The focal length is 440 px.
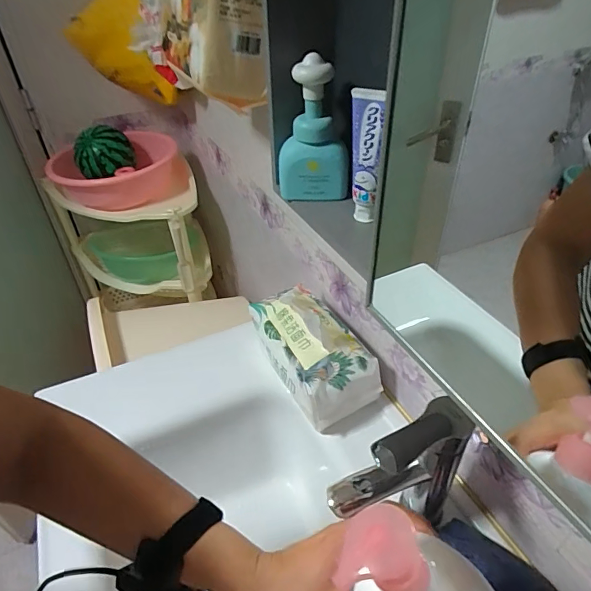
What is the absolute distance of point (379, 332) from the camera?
0.619 m

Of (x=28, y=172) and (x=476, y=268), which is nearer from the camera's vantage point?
(x=28, y=172)

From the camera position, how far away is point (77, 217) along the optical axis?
138.5 cm

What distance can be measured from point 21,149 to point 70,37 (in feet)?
1.303

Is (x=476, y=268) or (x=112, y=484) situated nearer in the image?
(x=112, y=484)

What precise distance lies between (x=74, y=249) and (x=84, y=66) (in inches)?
21.07

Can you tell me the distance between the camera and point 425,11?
119.0cm

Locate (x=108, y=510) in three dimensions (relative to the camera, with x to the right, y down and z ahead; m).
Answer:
(-0.143, 0.165, 0.336)

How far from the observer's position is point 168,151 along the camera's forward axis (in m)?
1.211

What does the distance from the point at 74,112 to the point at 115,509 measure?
54.97 inches

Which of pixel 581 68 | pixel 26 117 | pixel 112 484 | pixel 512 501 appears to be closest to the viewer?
pixel 112 484

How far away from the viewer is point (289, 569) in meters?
0.312

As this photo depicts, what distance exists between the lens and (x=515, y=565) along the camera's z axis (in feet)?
1.490

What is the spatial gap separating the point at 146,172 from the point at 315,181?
653mm

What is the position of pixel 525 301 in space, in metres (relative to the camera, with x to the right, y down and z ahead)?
(0.287, 0.008, 0.547)

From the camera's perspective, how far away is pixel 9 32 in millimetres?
1229

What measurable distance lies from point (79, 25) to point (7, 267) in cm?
85.9

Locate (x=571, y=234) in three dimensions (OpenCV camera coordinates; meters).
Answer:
(0.328, -0.073, 0.521)

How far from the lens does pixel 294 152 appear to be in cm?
50.2

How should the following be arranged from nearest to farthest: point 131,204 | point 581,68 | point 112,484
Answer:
point 112,484, point 131,204, point 581,68

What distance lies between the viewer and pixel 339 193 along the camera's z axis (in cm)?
52.0

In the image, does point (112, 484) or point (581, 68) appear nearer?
point (112, 484)

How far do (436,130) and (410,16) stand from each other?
0.362m
